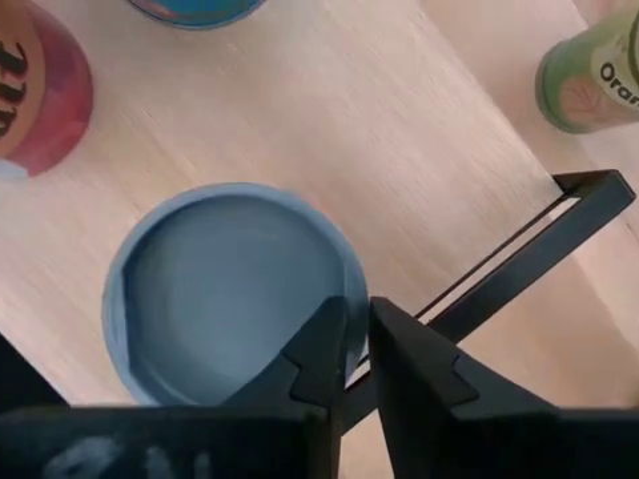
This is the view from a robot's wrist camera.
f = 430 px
Q: What's the camera's distance to point (473, 395) in inches?
A: 2.3 in.
Q: Which one's further back, the blue-topped can at pixel (222, 290) or point (462, 188)?
A: Point (462, 188).
Q: The blue-topped can at pixel (222, 290) to point (462, 188), how far in inches?
A: 3.9 in.
Q: Estimate the true distance between point (607, 357) and point (549, 80). Answer in inches.
A: 8.2 in.
Q: Now determine: point (502, 449) or point (220, 370), which is farther from the camera?
A: Point (220, 370).
Q: Point (607, 357) — depth in inches?
A: 12.6 in.
